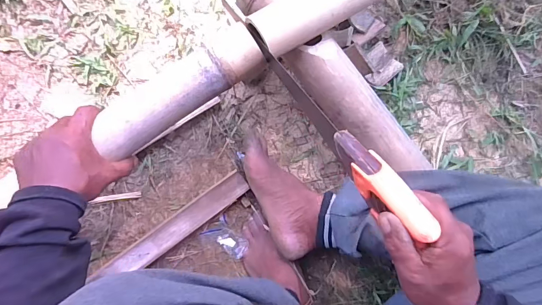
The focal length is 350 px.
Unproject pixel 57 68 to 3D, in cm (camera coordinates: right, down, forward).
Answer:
(-37.2, -15.0, 64.3)

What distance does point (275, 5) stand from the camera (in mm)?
487

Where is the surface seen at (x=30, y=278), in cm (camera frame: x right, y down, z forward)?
(-22.6, 11.9, 35.3)

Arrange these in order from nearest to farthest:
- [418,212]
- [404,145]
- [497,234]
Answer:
[418,212]
[497,234]
[404,145]

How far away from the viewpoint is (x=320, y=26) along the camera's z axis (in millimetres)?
480

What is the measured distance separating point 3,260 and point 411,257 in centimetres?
38.8

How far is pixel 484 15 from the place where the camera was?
65.2cm

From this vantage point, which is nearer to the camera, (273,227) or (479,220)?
(479,220)

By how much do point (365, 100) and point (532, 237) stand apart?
0.27 metres

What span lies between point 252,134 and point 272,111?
0.09 metres

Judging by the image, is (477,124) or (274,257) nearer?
(274,257)

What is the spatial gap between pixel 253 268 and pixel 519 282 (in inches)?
15.50

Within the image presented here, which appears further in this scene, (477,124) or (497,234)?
(477,124)

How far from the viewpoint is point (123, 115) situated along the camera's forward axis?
1.522ft

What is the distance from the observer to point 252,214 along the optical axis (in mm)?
633

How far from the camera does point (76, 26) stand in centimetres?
64.5

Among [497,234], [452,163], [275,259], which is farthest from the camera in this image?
[452,163]

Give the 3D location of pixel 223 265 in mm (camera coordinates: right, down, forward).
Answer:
(-82, 201, 639)

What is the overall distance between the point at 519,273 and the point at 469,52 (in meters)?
0.45

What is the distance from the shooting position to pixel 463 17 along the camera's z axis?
656 millimetres

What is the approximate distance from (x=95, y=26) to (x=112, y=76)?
0.10 meters

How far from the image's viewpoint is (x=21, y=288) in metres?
0.35

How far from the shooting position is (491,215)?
423mm
